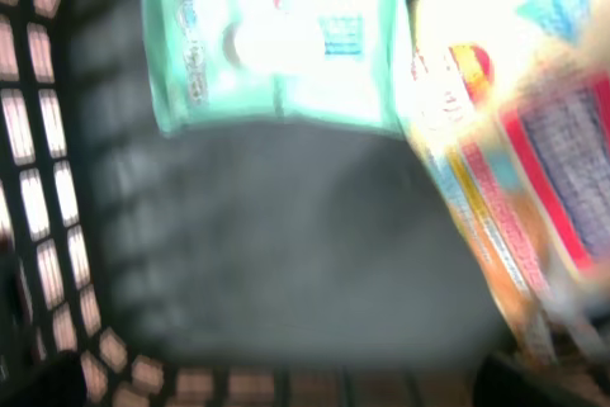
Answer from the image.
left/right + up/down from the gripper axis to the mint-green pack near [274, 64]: left: 0.1 centimetres; up: 5.8 centimetres
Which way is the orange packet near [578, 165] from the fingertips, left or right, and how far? right: 14.0 centimetres
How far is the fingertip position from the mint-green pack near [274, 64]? ~13.7 centimetres
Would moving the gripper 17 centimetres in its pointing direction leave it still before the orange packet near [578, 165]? no
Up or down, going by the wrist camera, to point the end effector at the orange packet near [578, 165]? up
